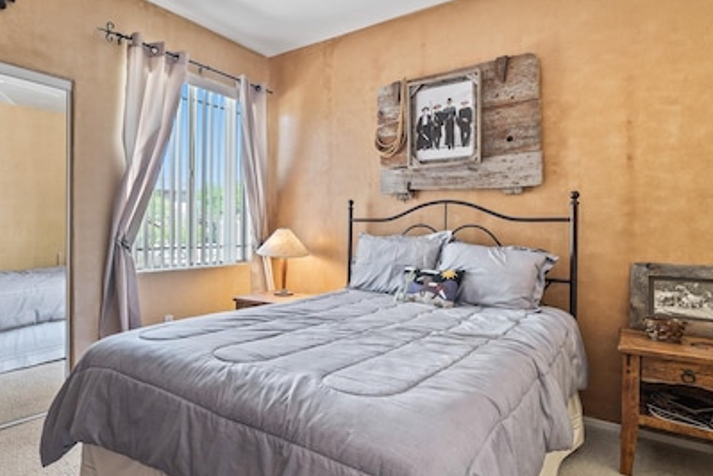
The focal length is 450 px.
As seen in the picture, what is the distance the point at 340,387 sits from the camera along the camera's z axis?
1333mm

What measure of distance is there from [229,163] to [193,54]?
0.96 meters

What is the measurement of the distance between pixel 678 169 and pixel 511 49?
1273 millimetres

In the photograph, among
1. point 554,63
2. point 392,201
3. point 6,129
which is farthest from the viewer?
point 392,201

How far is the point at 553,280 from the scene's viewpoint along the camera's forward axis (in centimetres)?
300

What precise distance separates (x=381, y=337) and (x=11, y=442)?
2.18m

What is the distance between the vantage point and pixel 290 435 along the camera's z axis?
3.86 feet

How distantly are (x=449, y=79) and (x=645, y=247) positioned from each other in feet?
5.51

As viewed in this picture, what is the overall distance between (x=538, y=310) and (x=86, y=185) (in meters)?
2.99

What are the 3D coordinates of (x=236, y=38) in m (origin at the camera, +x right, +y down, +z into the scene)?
(-1.11, -1.82, 3.99)

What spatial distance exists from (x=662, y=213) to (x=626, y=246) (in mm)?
252

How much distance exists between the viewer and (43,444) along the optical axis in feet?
5.70

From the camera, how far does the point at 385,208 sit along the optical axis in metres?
3.72

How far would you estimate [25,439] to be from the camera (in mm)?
2383

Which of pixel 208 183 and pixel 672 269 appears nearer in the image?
pixel 672 269

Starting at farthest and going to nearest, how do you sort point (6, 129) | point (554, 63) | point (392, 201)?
point (392, 201) → point (554, 63) → point (6, 129)

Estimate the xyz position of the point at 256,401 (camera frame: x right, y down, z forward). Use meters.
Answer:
(-0.30, 0.48, 1.29)

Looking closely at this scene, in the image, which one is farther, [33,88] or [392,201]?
[392,201]

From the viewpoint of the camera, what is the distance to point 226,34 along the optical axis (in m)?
3.90

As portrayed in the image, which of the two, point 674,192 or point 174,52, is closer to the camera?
point 674,192

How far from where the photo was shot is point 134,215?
10.3 feet

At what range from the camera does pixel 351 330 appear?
2.08m

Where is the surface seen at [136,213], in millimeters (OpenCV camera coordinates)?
(-1626, -179, 3155)
